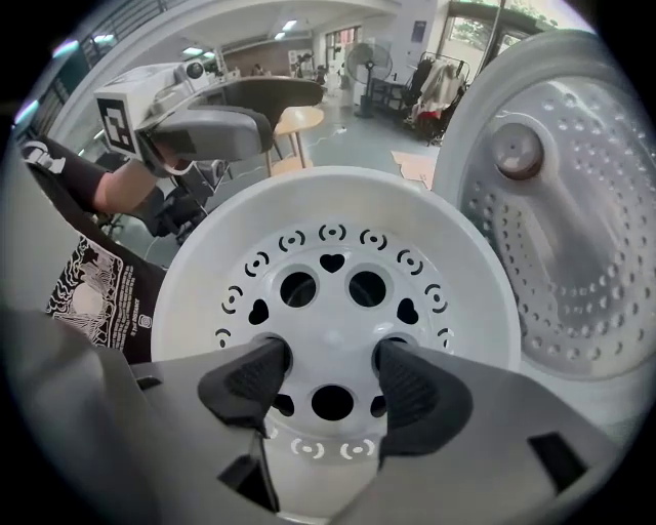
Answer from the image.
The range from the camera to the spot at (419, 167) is 249 centimetres.
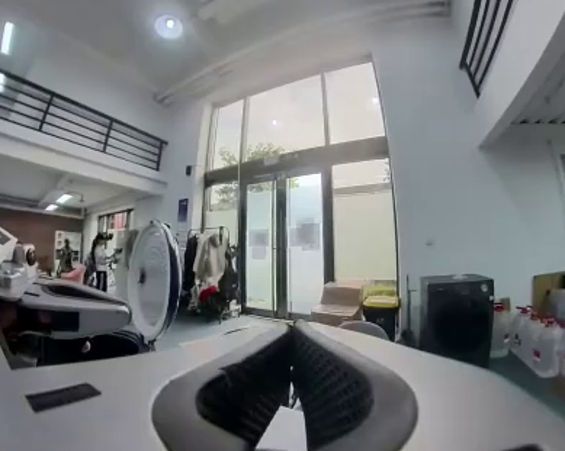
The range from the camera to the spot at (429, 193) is 339 centimetres.
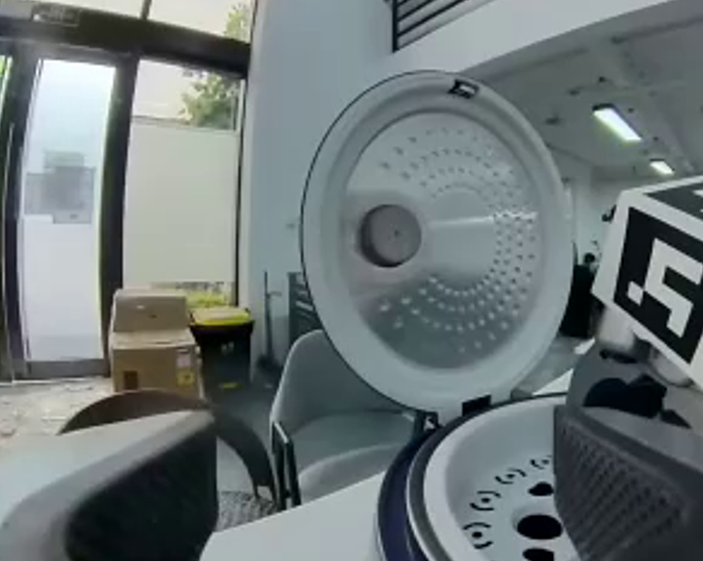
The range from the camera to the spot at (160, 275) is 385 centimetres.
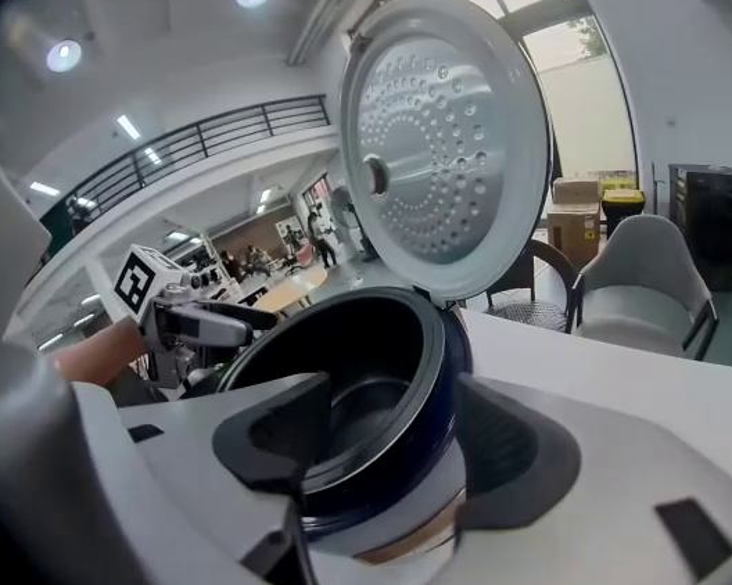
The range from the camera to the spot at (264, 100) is 434 centimetres.
